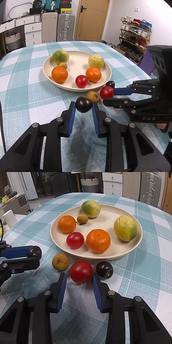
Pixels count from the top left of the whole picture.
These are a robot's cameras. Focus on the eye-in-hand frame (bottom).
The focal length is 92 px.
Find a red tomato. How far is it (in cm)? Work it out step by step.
Position in the image: (80, 272)
Endpoints: (76, 283), (85, 261)
Span in the image = sqrt((85 - 76)**2 + (283 - 261)**2) = 24 px
Real span ~ 3.3 cm
Depth = focal length * real span / span in the image = 92 * 3.3 / 24 = 12.6 cm
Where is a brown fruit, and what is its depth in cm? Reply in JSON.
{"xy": [60, 261], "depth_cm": 14.1}
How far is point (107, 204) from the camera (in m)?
0.33
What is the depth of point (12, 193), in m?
1.32
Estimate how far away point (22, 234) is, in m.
0.27
